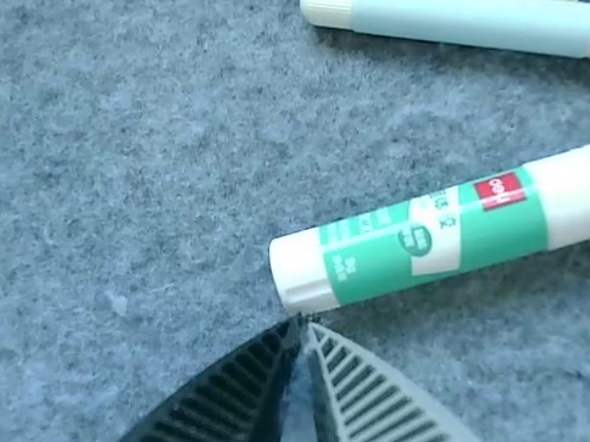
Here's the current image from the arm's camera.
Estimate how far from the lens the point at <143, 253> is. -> about 16.7 centimeters
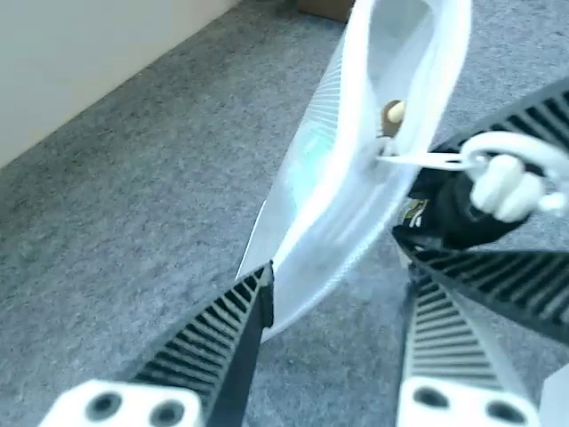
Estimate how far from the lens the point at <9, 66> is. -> about 41.8 centimeters
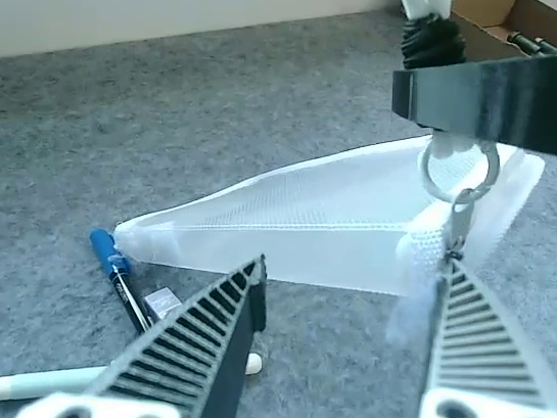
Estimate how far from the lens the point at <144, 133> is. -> about 39.8 centimeters
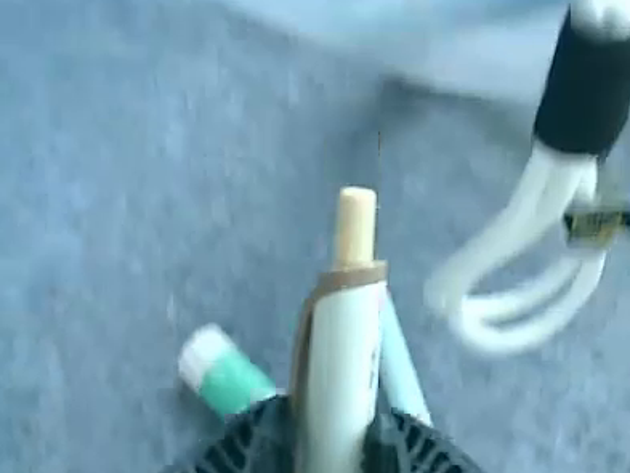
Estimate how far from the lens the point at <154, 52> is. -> about 35.9 centimeters
